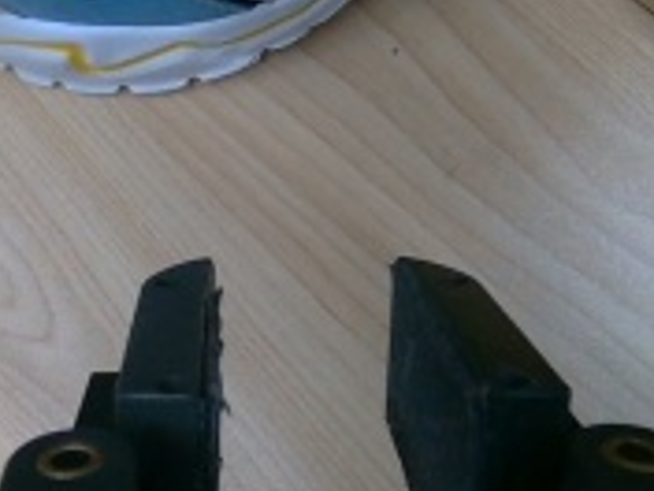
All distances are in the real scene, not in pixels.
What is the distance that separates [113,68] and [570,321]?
0.126m

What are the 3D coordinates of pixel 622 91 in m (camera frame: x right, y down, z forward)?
(0.071, -0.038, 0.208)

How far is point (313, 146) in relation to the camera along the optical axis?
206 mm

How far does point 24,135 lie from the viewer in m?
0.208

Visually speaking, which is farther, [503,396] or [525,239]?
[525,239]

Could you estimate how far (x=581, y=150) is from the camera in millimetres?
205

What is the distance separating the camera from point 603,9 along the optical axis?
21.1cm

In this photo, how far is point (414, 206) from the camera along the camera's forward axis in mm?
203

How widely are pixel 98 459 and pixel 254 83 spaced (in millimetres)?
154

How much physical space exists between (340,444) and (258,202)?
63 millimetres

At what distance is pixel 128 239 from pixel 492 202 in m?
0.091

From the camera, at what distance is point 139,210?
204mm

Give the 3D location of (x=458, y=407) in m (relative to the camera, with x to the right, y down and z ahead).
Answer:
(0.013, 0.016, 0.080)

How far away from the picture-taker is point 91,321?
0.199 meters

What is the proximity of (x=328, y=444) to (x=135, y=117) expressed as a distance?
97 millimetres

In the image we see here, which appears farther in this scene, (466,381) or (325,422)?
(325,422)

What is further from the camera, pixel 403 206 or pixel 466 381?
pixel 403 206

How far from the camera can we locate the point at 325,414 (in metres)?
0.194

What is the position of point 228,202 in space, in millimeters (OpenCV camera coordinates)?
(-25, -11, 204)

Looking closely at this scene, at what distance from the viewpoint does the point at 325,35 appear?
21.2cm

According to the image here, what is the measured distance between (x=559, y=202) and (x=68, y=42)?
0.124m
